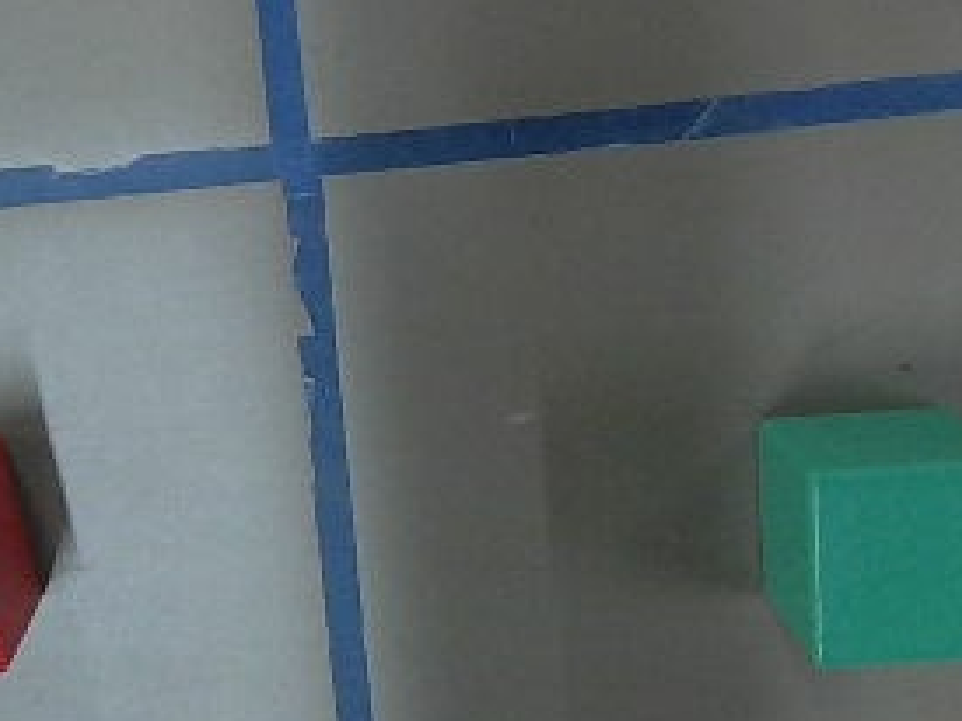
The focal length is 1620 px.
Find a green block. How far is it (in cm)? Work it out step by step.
Pixel: (886, 509)
Edges: (885, 411), (900, 662)
Span in pixels = sqrt((900 - 885)**2 + (662 - 411)**2) = 251 px
Actual span ~ 6.4 cm
Distance from the camera = focal length * actual span / span in pixels = 1620 * 6.4 / 251 = 41.3 cm
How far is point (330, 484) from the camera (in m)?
0.435
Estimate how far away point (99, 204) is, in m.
0.424
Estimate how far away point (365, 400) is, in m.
0.430
